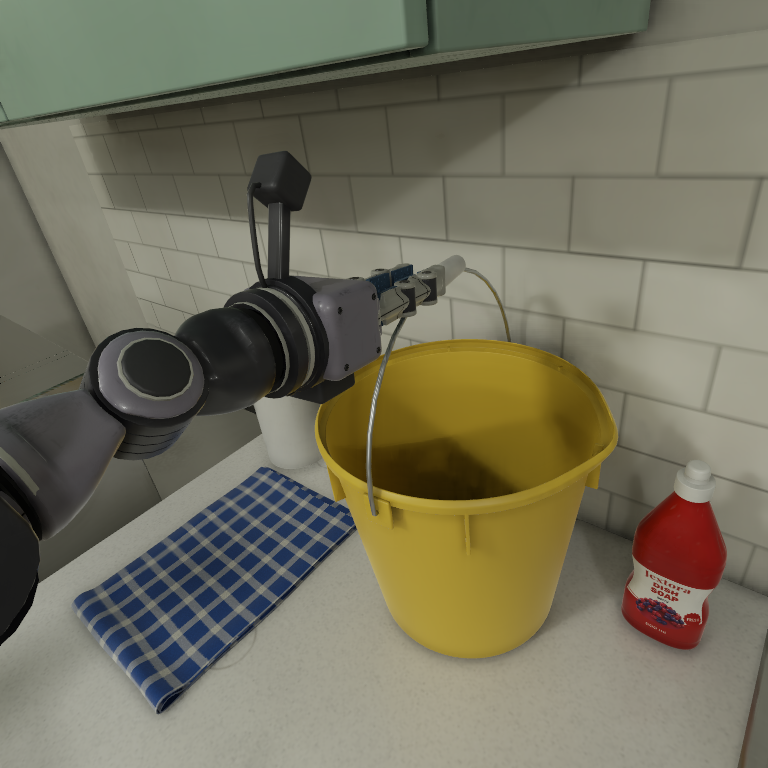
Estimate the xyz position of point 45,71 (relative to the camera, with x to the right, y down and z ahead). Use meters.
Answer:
(-0.270, -0.249, 0.405)

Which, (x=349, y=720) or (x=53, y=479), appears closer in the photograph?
(x=53, y=479)

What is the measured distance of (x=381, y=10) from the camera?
20.5cm

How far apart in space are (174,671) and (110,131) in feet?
3.218

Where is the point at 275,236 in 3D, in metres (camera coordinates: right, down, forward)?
(-0.061, -0.083, 0.286)

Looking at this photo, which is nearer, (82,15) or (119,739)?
(82,15)

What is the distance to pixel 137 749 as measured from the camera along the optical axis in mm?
511

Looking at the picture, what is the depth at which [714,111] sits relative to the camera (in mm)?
401

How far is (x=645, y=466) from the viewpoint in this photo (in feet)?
1.933

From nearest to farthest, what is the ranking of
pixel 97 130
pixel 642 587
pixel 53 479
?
pixel 53 479
pixel 642 587
pixel 97 130

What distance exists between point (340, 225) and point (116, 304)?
0.991 metres

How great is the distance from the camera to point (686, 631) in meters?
0.509

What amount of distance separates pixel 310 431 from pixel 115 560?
336mm

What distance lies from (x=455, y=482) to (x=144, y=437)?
0.530 metres

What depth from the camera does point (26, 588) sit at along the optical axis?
15.8cm

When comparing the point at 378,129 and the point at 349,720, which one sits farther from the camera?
the point at 378,129

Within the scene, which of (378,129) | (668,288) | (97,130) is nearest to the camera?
(668,288)

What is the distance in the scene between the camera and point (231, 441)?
1.058m

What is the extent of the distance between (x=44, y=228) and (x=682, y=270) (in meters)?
1.700

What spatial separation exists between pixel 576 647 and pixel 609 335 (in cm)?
33.6

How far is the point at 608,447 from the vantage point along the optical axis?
16.36 inches

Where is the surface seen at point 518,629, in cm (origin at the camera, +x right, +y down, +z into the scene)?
(13.9, 25.4, 52.5)

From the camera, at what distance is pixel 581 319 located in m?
0.555
